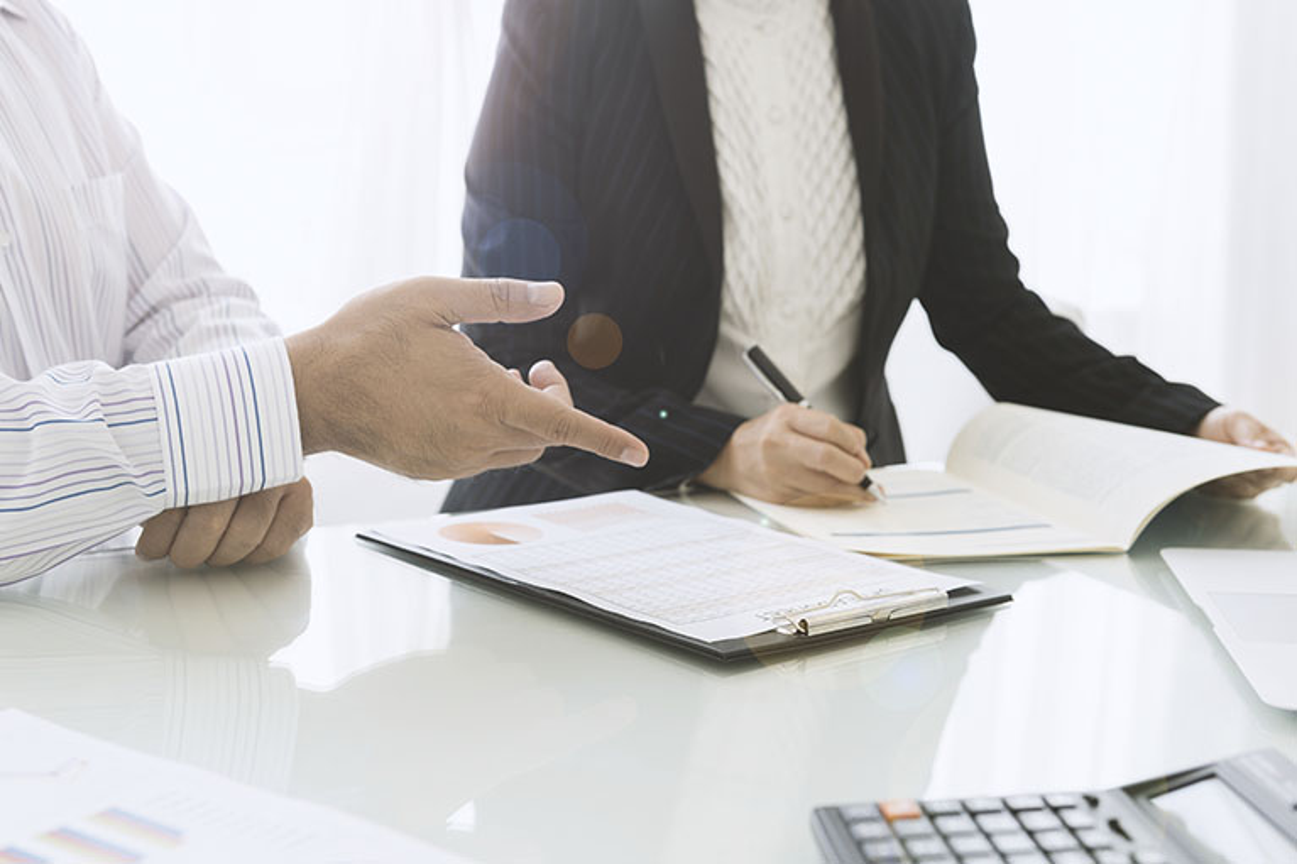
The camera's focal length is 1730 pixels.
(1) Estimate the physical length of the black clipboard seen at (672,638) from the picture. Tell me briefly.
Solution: Best guess, 0.322 m.
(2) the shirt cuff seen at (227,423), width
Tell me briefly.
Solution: The shirt cuff seen at (227,423): about 0.082 m.
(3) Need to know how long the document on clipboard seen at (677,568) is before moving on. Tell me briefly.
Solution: Around 0.341 m, longest side.
